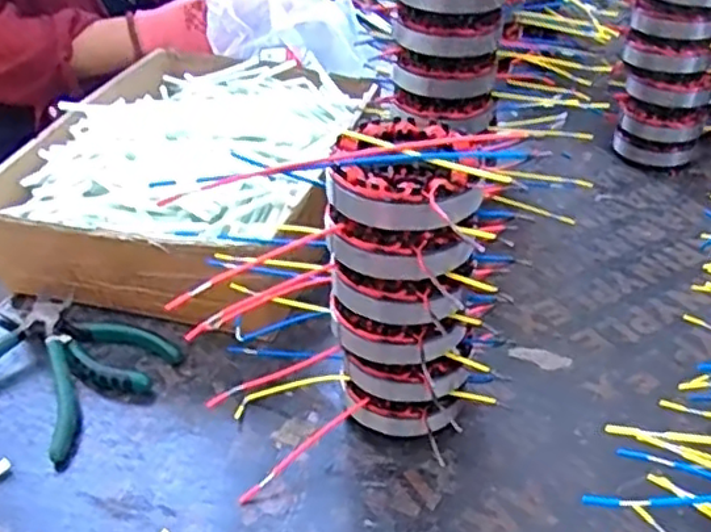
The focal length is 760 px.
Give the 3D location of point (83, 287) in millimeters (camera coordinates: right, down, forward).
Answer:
(-207, 17, 596)

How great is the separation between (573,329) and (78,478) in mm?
376

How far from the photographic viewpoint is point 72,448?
50.6 cm

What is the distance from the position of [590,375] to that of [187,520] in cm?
30.2

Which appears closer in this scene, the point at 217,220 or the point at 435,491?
the point at 435,491

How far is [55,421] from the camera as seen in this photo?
1.687 feet

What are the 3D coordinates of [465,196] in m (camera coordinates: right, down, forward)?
(0.059, -0.037, 0.400)

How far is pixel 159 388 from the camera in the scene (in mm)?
546

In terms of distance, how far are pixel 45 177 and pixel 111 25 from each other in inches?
15.12

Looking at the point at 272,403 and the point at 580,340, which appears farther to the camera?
the point at 580,340

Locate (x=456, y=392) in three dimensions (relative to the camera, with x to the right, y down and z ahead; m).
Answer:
(0.066, 0.082, 0.485)

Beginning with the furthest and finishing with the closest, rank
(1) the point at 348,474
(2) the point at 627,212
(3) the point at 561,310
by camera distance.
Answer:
(2) the point at 627,212 → (3) the point at 561,310 → (1) the point at 348,474

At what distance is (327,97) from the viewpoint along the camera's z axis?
2.564ft

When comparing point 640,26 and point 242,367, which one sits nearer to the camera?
point 242,367

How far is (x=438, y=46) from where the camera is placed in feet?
2.06

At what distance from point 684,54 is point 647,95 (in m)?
0.05

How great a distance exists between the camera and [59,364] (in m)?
0.55

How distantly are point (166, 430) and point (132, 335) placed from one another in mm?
93

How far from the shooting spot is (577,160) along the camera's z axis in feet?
2.69

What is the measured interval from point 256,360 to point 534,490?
8.80 inches

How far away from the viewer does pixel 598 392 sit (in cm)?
53.7

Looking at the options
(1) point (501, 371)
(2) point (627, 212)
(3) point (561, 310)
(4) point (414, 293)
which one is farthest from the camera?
(2) point (627, 212)

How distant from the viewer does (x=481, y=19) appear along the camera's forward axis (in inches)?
23.21
